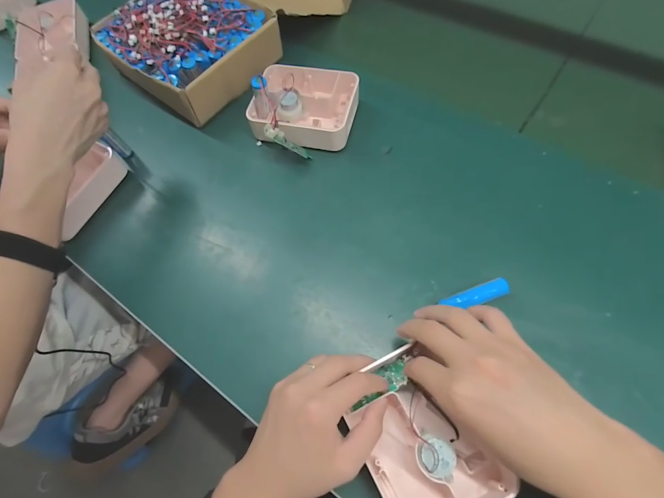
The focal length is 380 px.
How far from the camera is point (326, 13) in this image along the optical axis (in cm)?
58.4

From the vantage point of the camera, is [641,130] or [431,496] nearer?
[431,496]

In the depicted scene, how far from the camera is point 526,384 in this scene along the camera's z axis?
0.261 metres

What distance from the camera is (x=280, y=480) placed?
288mm

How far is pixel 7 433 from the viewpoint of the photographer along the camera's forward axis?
1.674 ft

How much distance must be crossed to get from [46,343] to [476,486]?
57.8 centimetres

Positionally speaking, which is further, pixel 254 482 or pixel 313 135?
pixel 313 135

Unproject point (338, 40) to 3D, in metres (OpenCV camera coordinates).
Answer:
(0.008, -0.319, 0.573)

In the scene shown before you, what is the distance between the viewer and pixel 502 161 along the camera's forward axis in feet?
1.534

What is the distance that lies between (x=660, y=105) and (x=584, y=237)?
24.5 cm

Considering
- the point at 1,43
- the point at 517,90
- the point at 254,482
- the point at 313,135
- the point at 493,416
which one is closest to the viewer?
the point at 493,416

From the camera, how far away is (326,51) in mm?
555

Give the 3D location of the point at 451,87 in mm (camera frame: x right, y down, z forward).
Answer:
(158, -218, 519)

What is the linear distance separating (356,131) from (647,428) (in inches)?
16.15

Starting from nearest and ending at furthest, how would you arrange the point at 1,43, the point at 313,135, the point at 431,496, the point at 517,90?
the point at 431,496
the point at 313,135
the point at 517,90
the point at 1,43

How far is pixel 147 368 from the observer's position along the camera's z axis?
2.408 feet

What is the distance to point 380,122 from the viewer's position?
1.619 feet

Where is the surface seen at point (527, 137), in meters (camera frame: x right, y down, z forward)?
(0.237, -0.138, 0.483)

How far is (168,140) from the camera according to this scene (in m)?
0.516

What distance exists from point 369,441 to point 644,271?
0.315 metres

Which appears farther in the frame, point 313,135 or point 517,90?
point 517,90

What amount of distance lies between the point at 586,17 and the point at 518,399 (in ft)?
2.612

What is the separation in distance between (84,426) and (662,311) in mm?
894
